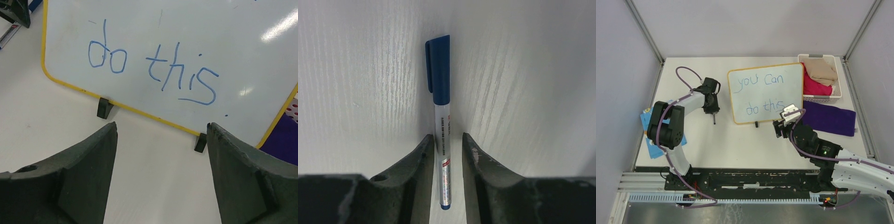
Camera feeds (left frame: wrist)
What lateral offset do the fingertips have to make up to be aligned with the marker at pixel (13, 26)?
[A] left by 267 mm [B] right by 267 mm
A
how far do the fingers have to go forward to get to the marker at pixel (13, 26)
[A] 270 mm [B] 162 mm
A
